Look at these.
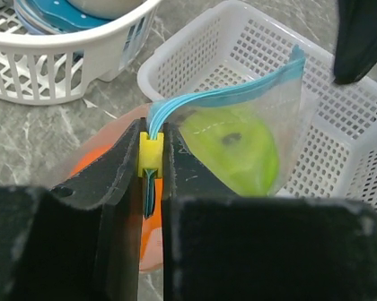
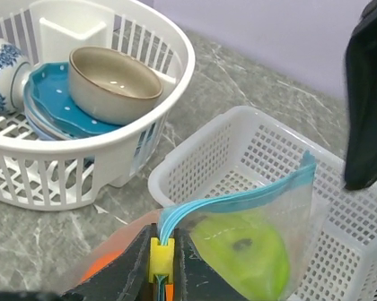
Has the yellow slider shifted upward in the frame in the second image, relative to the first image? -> No
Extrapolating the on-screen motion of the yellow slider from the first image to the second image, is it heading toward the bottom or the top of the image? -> The bottom
